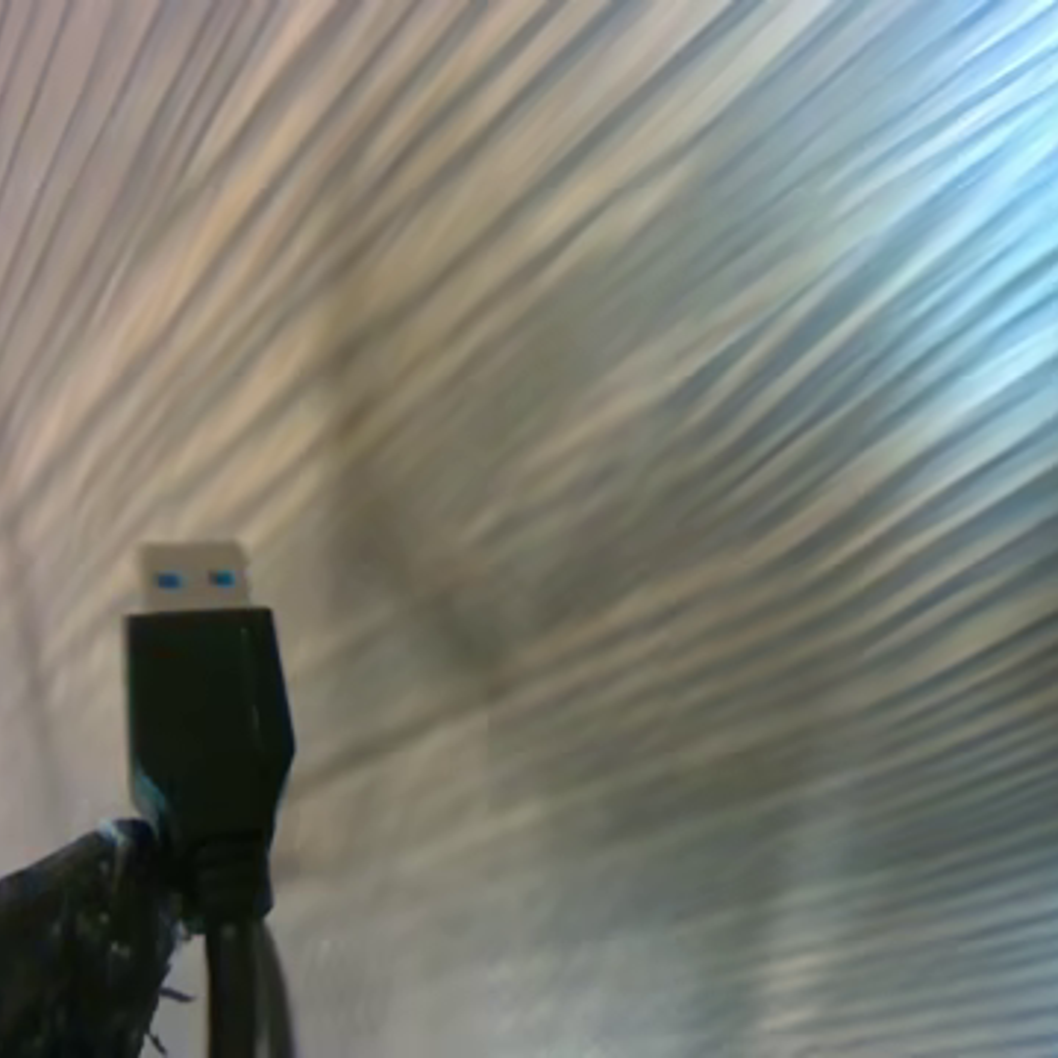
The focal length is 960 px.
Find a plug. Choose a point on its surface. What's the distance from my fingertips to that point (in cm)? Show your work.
Where the fingertips would meet: pixel (665, 874), depth ≈ 9.5 cm
Plug: pixel (210, 703), depth ≈ 10.1 cm
Forward = object depth - fingertip depth = 10.1 - 9.5 = 0.6 cm
Right of the fingertips ≈ -4.8 cm
Down from the fingertips ≈ -1.6 cm
Total distance = √(forward² + right² + down²) = √(0.6² + (-4.8)² + (-1.6)²) = 5.1 cm
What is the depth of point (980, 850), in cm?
10.7
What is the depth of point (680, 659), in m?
0.120
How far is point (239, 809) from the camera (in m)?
0.096
